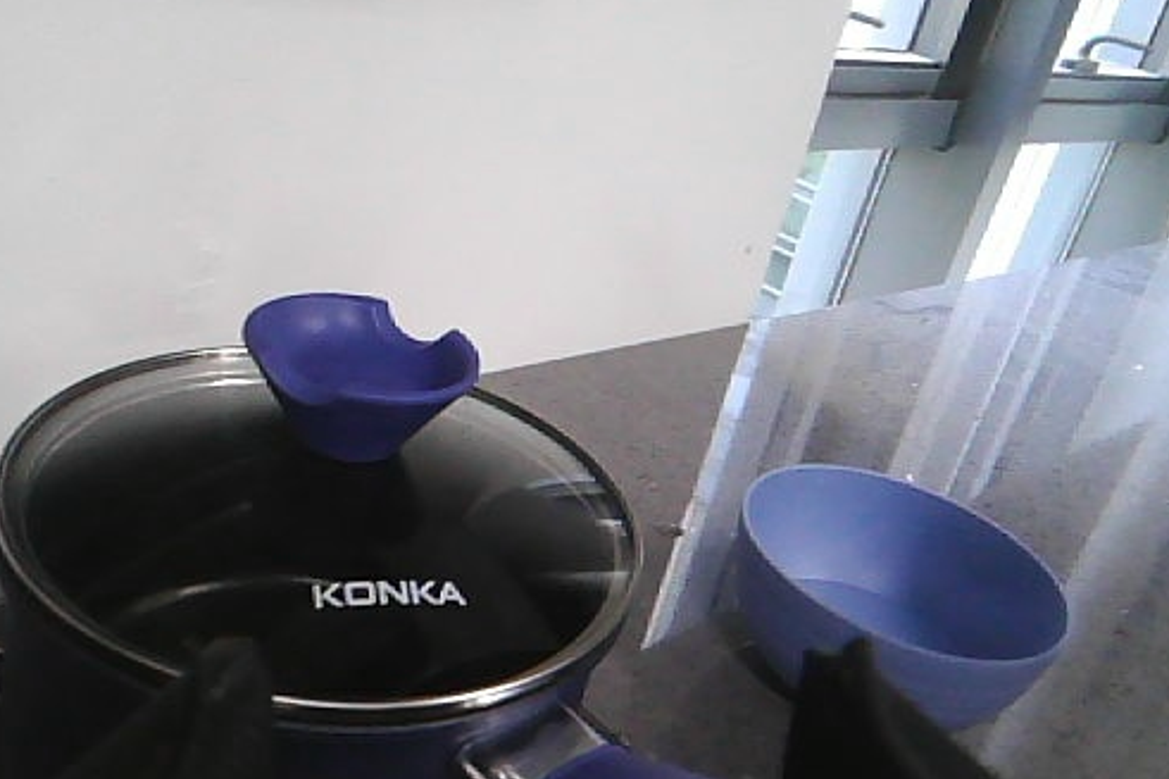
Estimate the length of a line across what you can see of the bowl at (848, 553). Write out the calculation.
Physical size ≈ 13.7 cm
Edges: (737, 551), (1060, 642)
Size in the image = √((1060 − 737)² + (642 − 551)²) = 336 px
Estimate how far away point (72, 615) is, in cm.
24.9
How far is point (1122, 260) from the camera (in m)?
1.332
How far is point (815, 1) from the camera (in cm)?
78.1
